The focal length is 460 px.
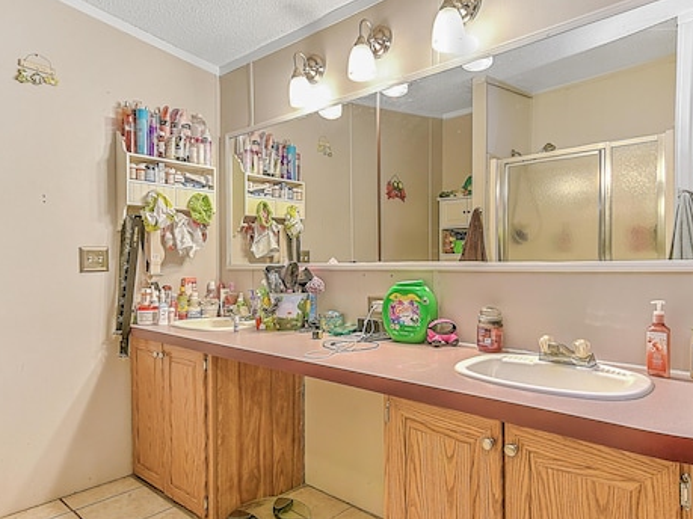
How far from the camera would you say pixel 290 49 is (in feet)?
8.44

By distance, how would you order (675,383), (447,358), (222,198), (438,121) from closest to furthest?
(675,383), (447,358), (438,121), (222,198)

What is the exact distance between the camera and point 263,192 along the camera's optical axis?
9.00 feet

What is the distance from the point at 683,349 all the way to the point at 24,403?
2.77 m

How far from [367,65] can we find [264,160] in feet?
3.00

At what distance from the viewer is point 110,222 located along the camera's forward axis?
2583 millimetres

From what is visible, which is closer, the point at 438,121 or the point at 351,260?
the point at 438,121

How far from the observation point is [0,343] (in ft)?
7.32

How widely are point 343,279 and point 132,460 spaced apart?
1616 mm

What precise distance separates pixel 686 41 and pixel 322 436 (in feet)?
7.17

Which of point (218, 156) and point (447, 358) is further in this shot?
point (218, 156)

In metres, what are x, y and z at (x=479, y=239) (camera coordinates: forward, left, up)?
(1.74, -0.52, 0.08)

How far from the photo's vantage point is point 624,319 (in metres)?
1.36

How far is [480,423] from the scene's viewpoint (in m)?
1.17

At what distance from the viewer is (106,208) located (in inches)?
101

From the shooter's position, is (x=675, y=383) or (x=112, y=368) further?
(x=112, y=368)

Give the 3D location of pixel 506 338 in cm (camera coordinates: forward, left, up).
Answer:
(164, -59, -29)

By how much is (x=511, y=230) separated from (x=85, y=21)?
2.41 m

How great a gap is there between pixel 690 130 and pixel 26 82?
2767 millimetres

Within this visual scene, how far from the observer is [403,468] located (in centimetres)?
135

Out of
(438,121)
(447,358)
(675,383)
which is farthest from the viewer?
(438,121)

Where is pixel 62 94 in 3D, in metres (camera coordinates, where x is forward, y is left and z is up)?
(2.42, 1.41, 0.83)

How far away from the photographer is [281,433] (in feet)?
7.64
